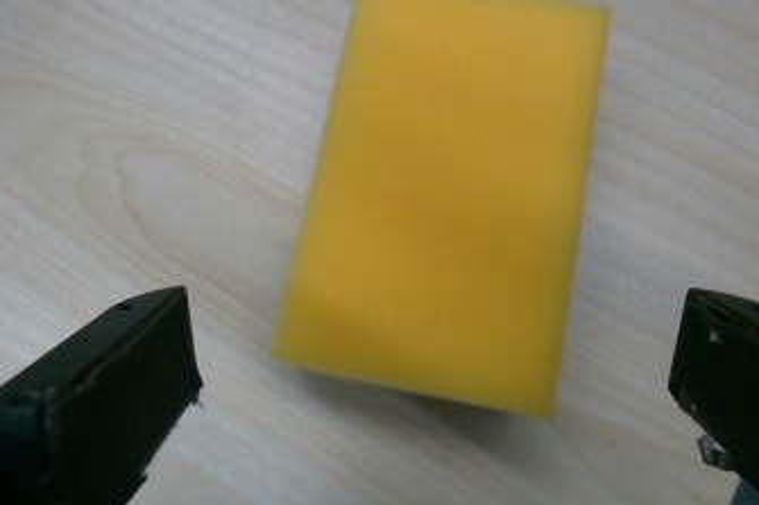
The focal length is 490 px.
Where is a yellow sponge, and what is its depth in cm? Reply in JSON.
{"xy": [424, 311], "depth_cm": 11.9}
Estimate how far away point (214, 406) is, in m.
0.146
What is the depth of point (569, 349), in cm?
15.0
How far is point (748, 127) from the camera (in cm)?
16.4
